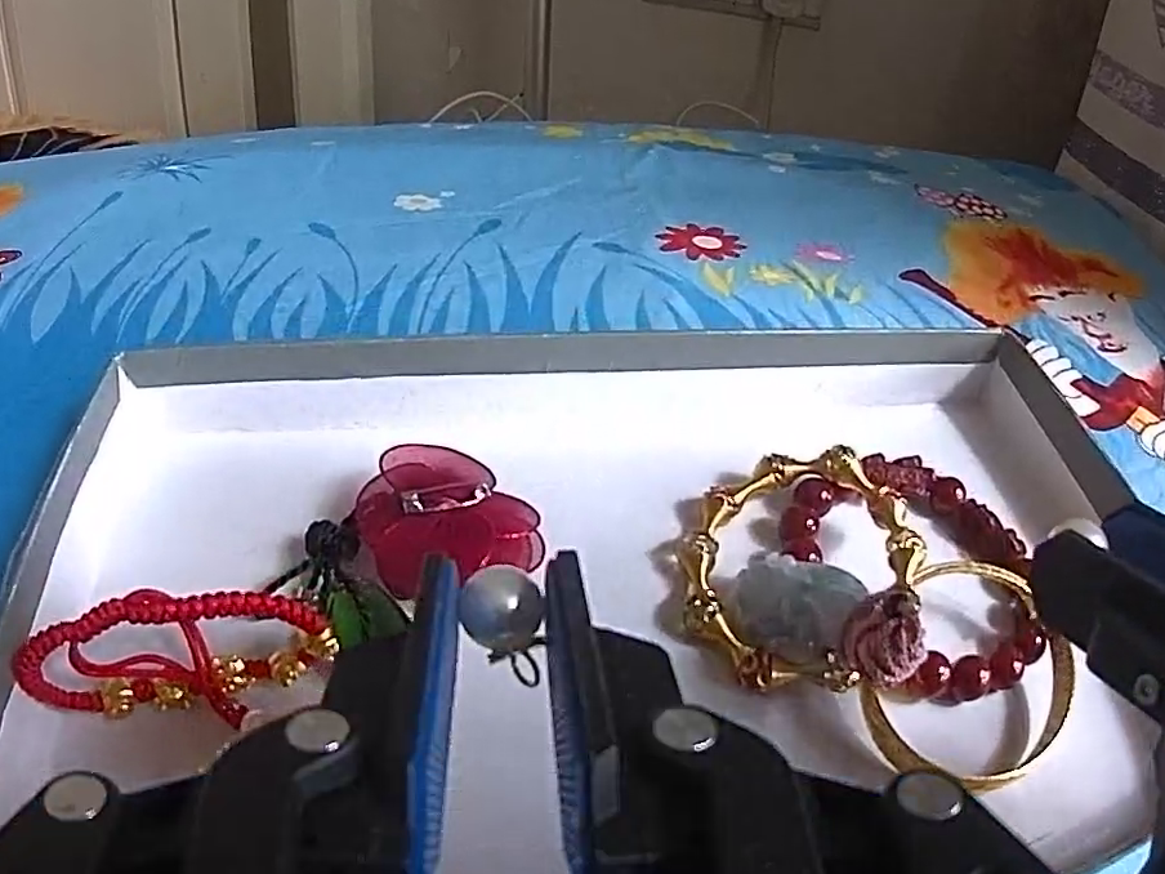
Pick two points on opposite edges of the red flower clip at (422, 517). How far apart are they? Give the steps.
Physical size: about 4.1 cm
Edge pixels: (348, 534), (516, 496)
Size in pixels = sqrt((516 - 348)^2 + (534 - 496)^2) = 172 px
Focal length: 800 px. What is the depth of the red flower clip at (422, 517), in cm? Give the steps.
Depth = focal length * physical size / size in pixels = 800 * 4.1 / 172 = 19.1 cm
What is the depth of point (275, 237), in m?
0.328
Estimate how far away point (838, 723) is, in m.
0.160
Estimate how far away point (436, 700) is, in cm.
8.5
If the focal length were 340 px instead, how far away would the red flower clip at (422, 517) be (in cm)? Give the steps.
Depth = focal length * physical size / size in pixels = 340 * 4.1 / 172 = 8.1 cm
